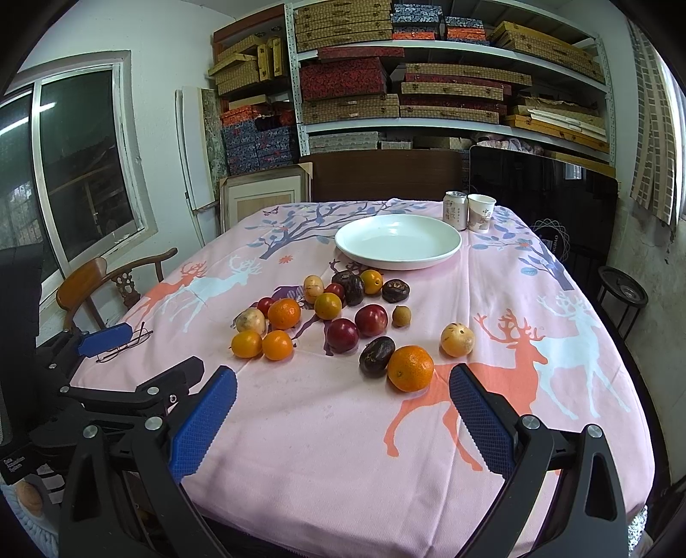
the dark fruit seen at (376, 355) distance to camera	0.264 meters
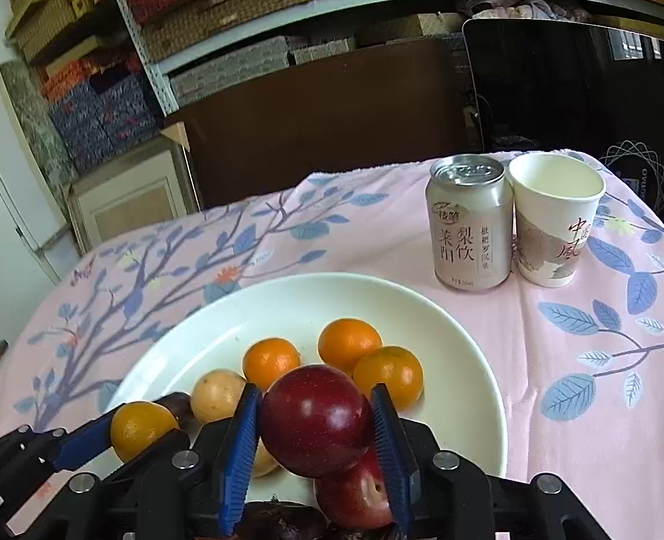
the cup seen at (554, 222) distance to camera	0.198 meters
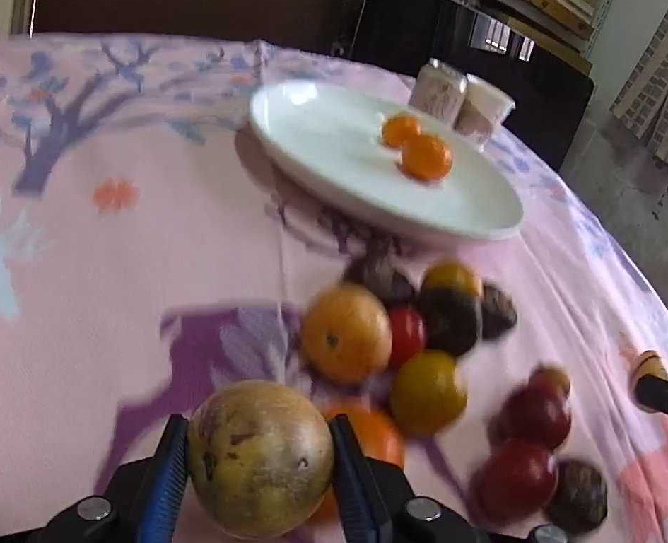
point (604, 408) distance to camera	0.262 meters
